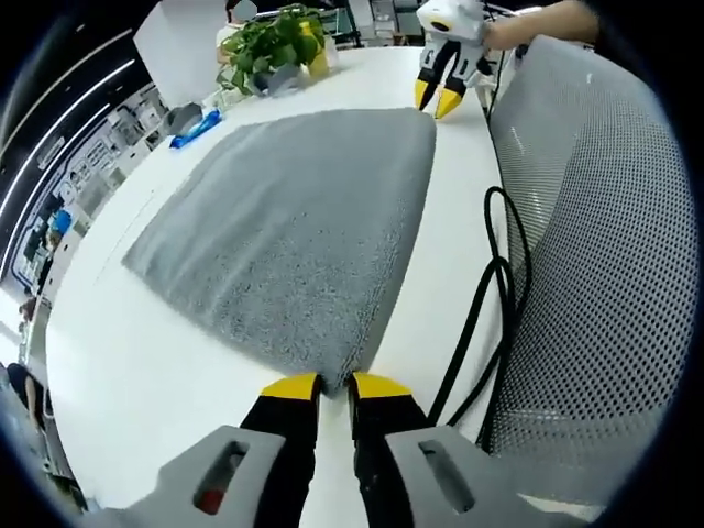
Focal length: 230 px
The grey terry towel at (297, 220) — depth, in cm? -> 20 cm
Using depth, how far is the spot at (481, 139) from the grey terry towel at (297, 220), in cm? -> 25 cm
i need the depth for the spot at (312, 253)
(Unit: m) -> 0.17 m
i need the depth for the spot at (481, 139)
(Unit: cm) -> 23 cm
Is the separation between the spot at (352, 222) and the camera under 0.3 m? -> yes
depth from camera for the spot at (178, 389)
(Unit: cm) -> 13 cm
